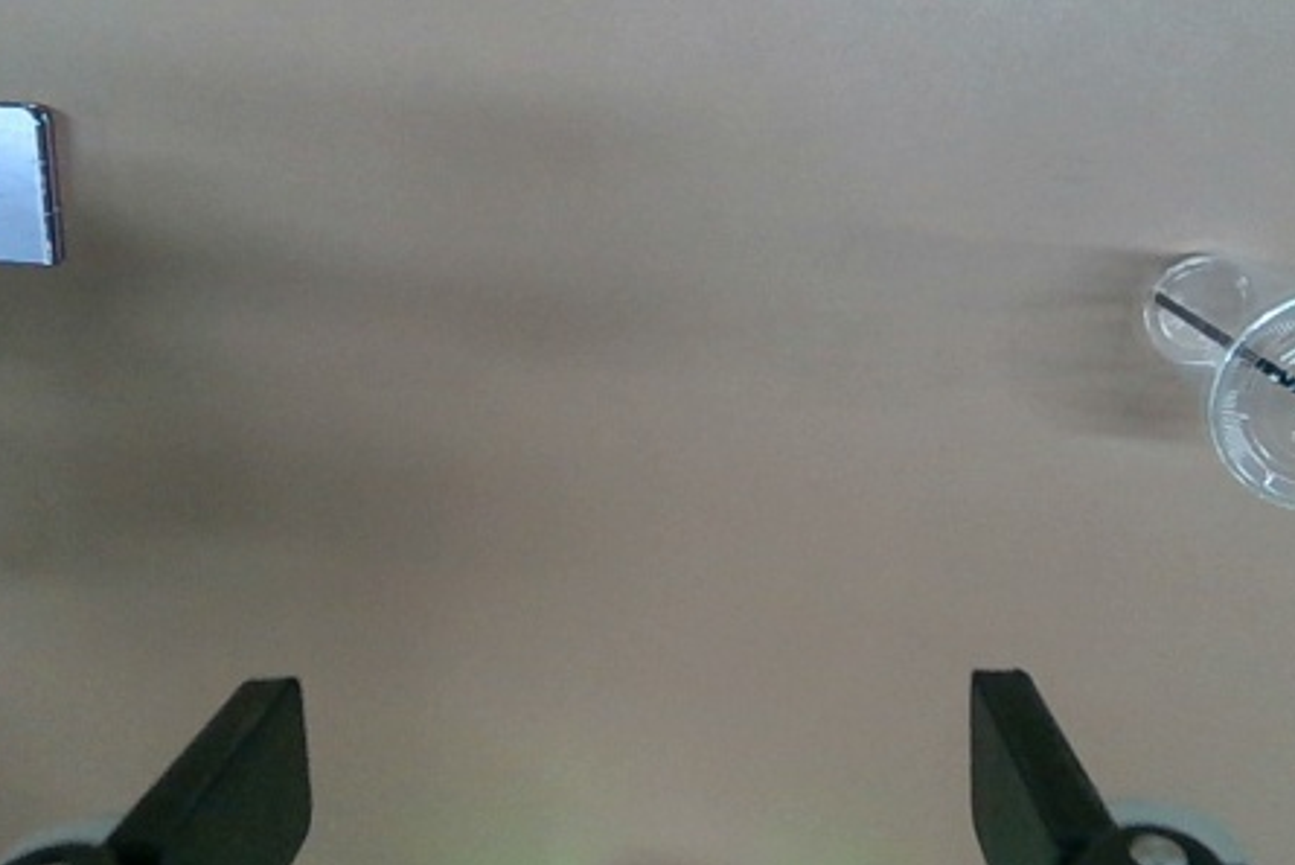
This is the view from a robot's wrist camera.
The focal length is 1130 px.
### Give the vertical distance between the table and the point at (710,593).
0 millimetres

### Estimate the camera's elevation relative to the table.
582 millimetres

